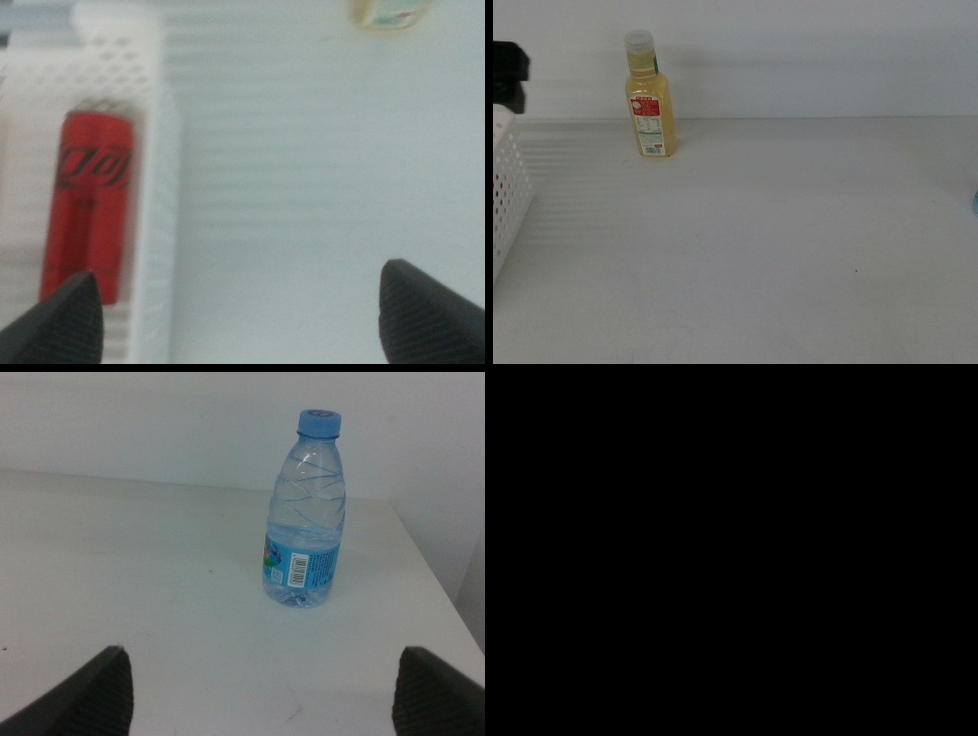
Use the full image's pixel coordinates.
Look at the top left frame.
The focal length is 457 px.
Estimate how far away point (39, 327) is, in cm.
8.7
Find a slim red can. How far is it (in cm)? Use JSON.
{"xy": [94, 212], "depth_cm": 32.1}
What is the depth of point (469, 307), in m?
0.09
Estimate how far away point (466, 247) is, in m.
0.36
